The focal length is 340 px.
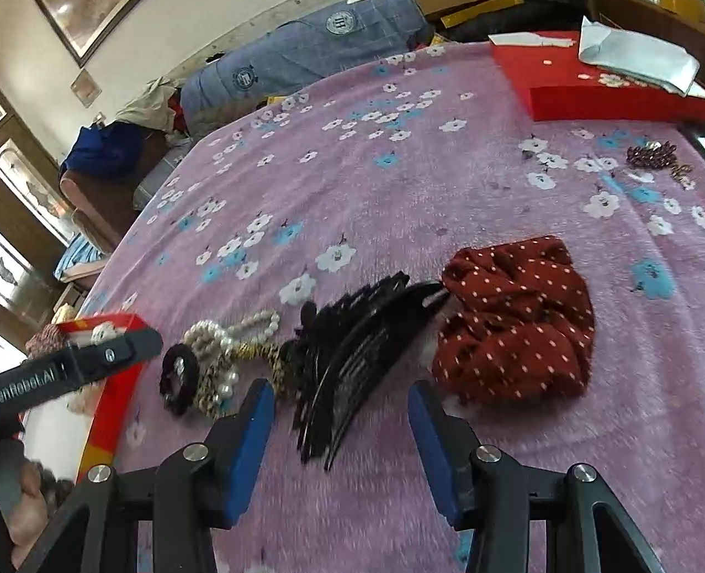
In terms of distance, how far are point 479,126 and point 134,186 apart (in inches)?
73.04

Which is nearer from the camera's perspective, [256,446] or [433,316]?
[256,446]

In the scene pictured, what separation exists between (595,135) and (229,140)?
53.9 centimetres

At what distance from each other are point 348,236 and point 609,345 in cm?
18.8

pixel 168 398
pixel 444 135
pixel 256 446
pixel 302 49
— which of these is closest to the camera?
pixel 256 446

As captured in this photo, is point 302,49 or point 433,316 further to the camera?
point 302,49

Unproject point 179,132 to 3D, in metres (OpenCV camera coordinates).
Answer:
(-1.041, -0.953, 1.727)

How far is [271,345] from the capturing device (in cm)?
20.7

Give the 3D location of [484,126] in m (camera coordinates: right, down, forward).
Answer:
(0.125, -0.150, 0.276)

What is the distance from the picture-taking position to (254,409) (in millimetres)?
97

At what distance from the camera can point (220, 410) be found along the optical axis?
191 mm

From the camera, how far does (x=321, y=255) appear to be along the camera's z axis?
0.247 meters

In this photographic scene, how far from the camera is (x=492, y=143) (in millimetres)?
257

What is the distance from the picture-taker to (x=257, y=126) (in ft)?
1.691

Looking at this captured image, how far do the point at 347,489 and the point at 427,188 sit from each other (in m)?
0.211

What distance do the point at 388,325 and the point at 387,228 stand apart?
0.327ft

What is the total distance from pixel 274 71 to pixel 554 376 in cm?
170.8

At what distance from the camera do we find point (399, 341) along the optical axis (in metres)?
0.168

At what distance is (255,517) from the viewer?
0.143 meters

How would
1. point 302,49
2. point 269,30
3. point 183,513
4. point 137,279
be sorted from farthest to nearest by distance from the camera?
point 269,30
point 302,49
point 137,279
point 183,513

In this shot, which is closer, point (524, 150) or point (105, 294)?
point (524, 150)

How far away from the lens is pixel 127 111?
1.424 metres

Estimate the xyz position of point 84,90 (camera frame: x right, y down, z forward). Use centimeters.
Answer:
(-216.5, -164.4, 177.0)
